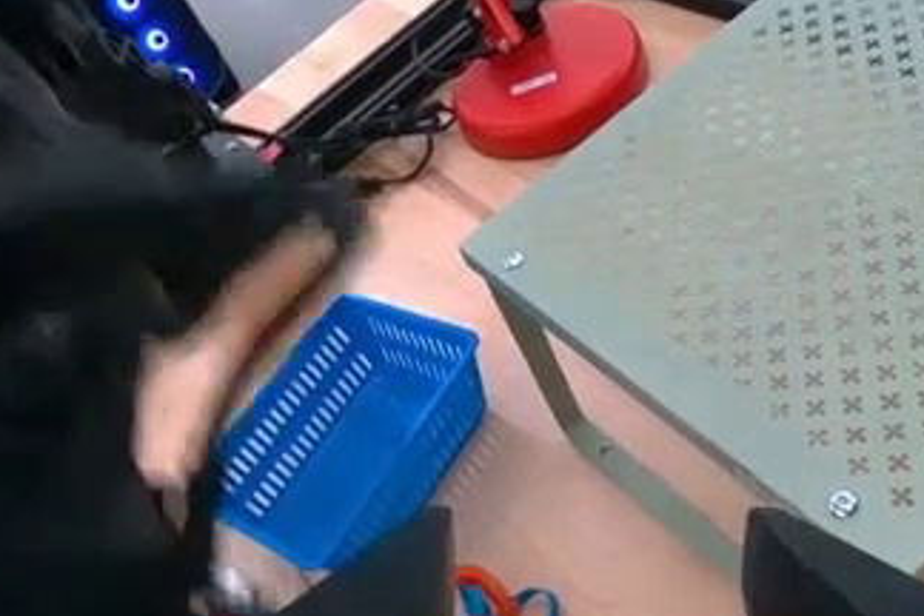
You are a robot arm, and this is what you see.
Does the width of the blue basket exceed 0.4 m? True or false? False
